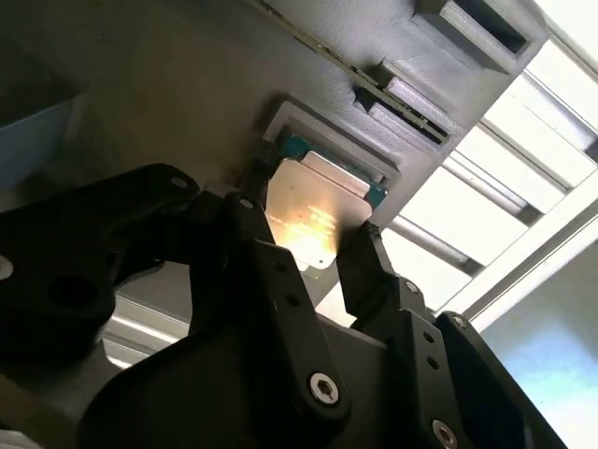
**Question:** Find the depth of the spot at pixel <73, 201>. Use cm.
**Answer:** 8.3 centimetres

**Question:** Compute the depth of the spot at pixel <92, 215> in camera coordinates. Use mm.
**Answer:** 81 millimetres

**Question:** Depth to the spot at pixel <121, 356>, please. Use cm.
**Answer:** 23.8 centimetres

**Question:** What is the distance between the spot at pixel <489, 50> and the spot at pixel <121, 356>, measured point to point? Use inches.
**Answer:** 10.1 inches

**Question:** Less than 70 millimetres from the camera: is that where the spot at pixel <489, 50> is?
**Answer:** nope

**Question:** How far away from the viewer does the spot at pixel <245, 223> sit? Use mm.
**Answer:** 107 millimetres

